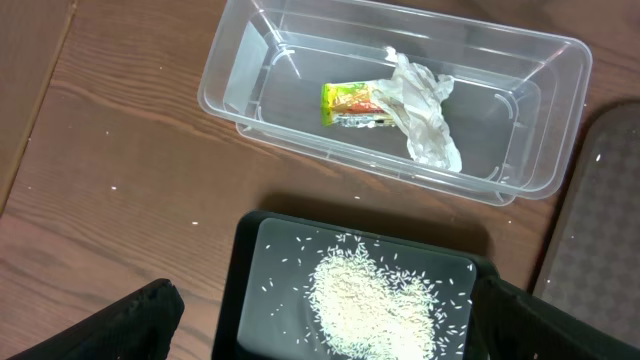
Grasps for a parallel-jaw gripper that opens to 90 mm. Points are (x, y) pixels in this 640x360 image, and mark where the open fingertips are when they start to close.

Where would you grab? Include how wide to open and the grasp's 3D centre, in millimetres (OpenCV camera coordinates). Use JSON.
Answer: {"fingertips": [[448, 265], [454, 239]], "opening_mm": 28, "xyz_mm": [139, 78, 349]}

